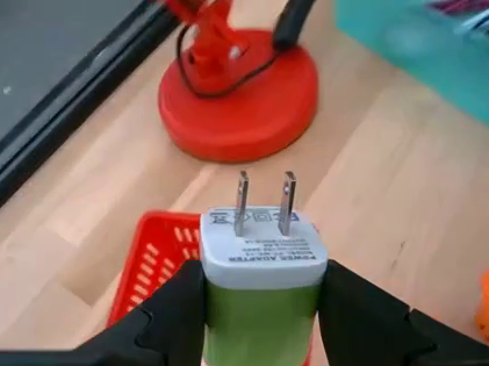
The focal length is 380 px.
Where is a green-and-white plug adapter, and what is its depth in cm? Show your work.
Location: (265, 255)
Opposite edges: (206, 274), (324, 270)
Apparent span = √((324 − 206)² + (274 − 270)²) = 118 px
True span ≈ 2.9 cm
Depth = focal length × true span ÷ apparent span = 380 × 2.9 ÷ 118 = 9.3 cm
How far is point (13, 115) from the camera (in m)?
1.648
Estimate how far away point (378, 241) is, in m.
0.267
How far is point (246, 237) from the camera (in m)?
0.102
